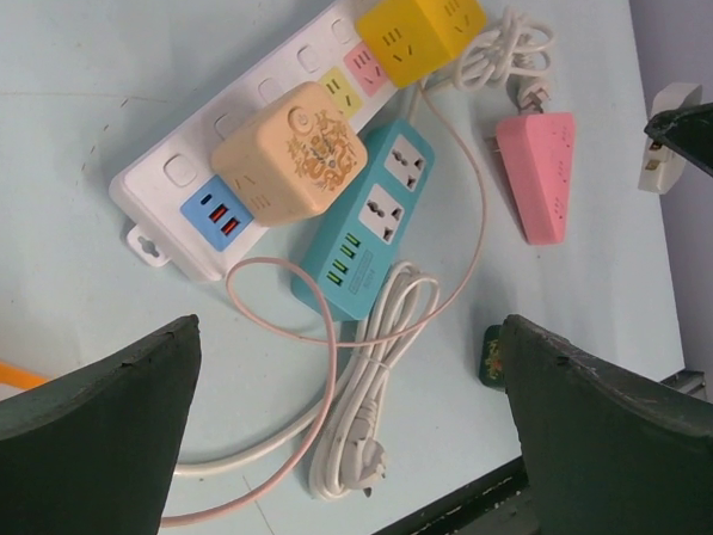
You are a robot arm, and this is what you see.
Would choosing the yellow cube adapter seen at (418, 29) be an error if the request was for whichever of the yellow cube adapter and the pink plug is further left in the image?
no
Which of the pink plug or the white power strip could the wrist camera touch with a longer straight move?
the pink plug
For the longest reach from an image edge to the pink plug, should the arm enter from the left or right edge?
left
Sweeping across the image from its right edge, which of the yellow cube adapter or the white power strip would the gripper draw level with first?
the yellow cube adapter
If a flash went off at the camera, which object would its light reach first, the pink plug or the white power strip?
the white power strip
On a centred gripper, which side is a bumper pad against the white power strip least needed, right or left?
right
